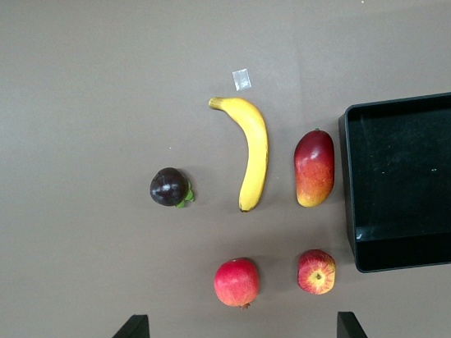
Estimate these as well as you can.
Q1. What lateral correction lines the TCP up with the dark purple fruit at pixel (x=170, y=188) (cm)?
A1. left: 13.9 cm

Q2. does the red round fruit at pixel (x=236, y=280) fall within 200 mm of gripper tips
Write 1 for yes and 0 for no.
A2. 0

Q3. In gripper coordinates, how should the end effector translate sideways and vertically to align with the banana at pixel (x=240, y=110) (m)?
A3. left: 0.029 m, then up: 0.172 m

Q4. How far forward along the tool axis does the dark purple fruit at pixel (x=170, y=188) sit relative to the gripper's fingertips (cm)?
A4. 34.0 cm

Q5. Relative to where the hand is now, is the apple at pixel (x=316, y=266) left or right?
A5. right

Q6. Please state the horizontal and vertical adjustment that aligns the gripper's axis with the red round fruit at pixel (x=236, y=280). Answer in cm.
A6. left: 3.8 cm, then down: 9.9 cm

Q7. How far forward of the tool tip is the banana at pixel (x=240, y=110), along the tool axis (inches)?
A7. 13.5 in

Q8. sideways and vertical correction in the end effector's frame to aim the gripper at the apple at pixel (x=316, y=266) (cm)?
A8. right: 9.2 cm, then down: 7.4 cm

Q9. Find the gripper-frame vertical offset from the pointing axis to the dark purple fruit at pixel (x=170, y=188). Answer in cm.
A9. up: 5.2 cm

